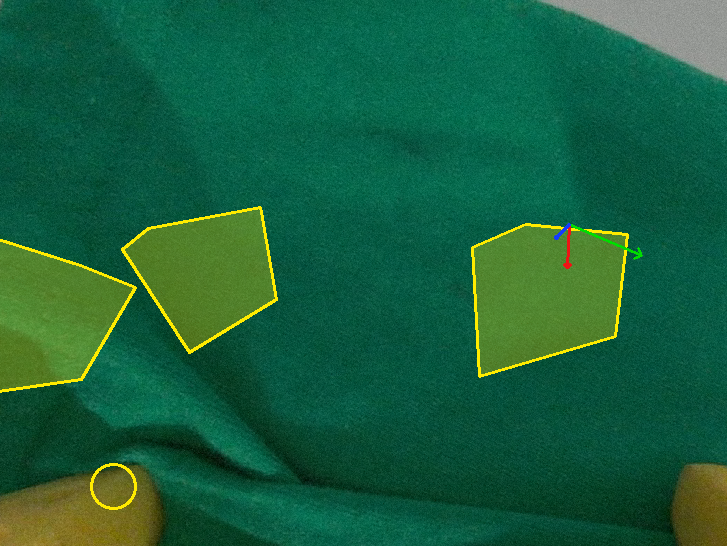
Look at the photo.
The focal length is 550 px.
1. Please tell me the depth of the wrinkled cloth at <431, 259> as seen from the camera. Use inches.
3.8
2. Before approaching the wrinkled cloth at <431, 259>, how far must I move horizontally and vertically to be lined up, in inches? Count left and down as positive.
(-0.1, -1.4)
